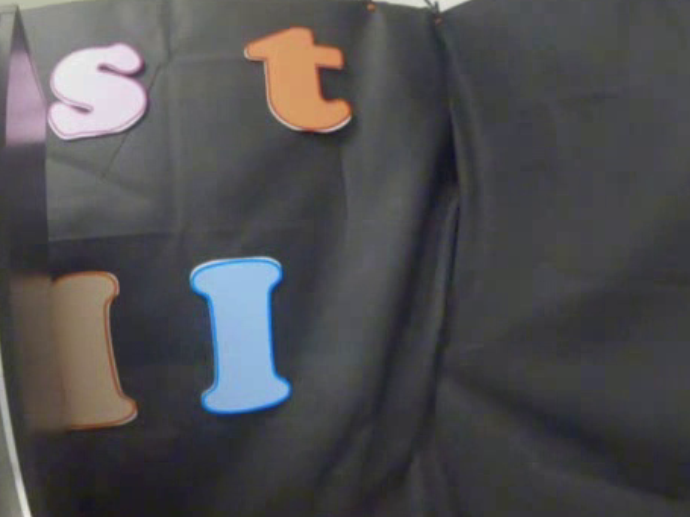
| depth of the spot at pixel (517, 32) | 35.1 in. |
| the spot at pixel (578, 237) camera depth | 31.3 in. |
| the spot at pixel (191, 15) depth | 37.1 in. |
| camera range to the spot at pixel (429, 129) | 41.7 in. |
